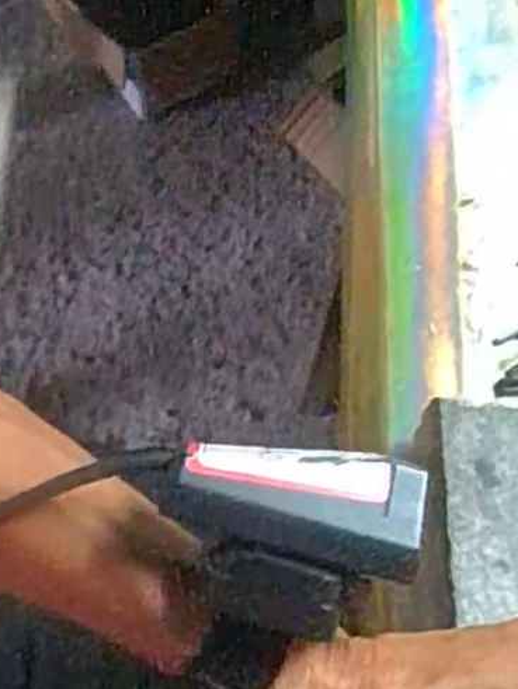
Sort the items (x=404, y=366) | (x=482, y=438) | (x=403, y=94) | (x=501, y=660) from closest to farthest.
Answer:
(x=501, y=660)
(x=482, y=438)
(x=404, y=366)
(x=403, y=94)

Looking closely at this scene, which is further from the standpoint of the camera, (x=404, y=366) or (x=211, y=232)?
(x=211, y=232)

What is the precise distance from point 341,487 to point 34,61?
902 mm

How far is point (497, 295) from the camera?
41.5 cm

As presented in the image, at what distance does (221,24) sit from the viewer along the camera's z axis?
974 millimetres

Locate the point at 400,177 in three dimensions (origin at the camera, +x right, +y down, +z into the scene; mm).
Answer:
(71, -84, 445)

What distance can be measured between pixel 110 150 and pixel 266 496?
0.840 meters

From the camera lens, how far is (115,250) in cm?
99.8

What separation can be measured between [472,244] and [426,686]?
0.232 meters

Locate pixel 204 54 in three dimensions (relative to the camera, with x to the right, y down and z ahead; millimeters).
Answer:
(-62, -324, 988)

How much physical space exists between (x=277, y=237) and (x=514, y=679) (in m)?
0.786

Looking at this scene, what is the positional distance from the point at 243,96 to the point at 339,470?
822 mm

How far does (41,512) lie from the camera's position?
10.19 inches

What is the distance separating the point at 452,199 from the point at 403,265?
41 millimetres

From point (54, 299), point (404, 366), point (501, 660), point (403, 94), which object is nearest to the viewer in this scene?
point (501, 660)

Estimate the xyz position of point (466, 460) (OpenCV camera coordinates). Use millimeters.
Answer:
(77, 43, 336)

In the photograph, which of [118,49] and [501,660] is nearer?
[501,660]

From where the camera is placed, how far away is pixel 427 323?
1.365 feet

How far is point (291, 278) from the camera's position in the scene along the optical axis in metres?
0.981

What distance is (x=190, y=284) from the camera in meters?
0.991

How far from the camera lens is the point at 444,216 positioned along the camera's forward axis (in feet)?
1.407

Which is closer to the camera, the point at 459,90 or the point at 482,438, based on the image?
the point at 482,438

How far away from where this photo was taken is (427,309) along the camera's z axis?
1.370ft
